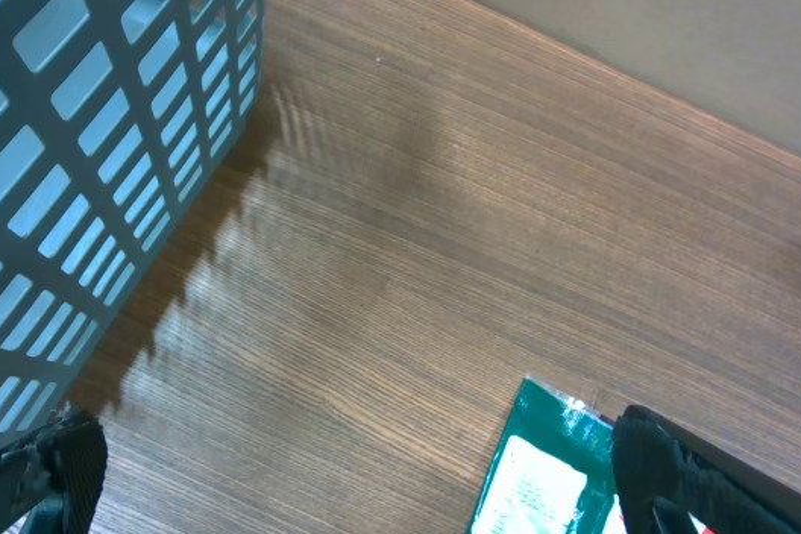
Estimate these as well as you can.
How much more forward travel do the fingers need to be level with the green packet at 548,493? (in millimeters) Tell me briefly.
Roughly 137 mm ahead of the tips.
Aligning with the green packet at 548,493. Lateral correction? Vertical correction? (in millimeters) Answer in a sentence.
Translate 114 mm to the right and 188 mm down.
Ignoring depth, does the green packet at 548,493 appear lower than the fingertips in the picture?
Yes.
